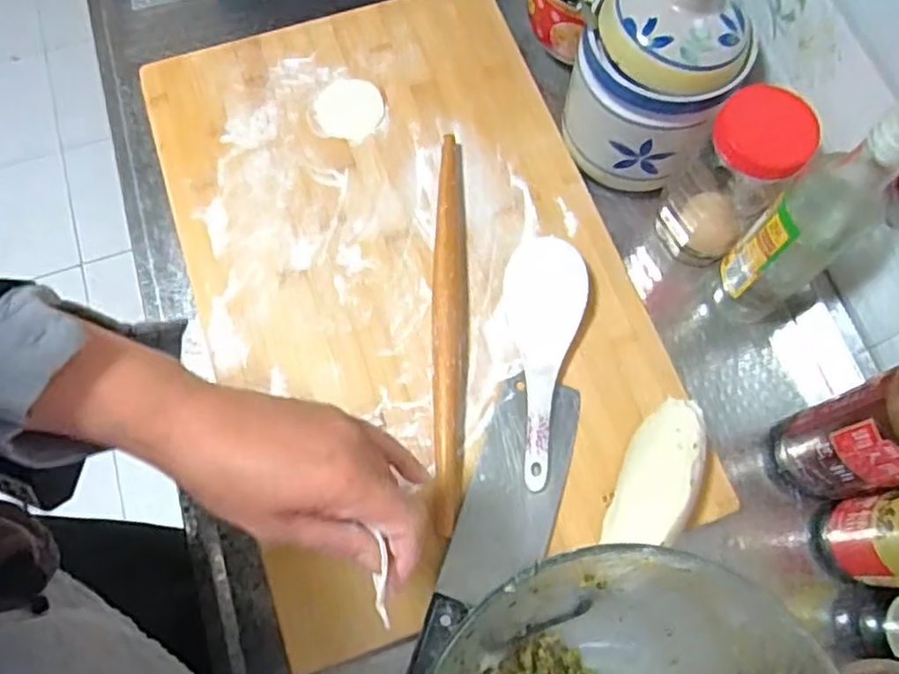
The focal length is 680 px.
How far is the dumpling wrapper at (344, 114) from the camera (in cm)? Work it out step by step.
Edges: (312, 110), (385, 110)
Actual size across the view ≈ 6.9 cm
Size in the image = 385 − 312 = 73 px
Depth = focal length × actual size / size in the image = 680 × 6.9 / 73 = 64.3 cm
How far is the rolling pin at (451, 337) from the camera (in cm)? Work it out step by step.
Edges: (451, 134), (451, 535)
Actual size across the view ≈ 33.0 cm
Size in the image = 535 − 134 = 401 px
Depth = focal length × actual size / size in the image = 680 × 33.0 / 401 = 56.0 cm
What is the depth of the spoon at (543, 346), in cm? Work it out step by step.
Edges: (578, 252), (525, 484)
Actual size across the view ≈ 19.1 cm
Size in the image = √((578 − 525)² + (484 − 252)²) = 238 px
Depth = focal length × actual size / size in the image = 680 × 19.1 / 238 = 54.6 cm
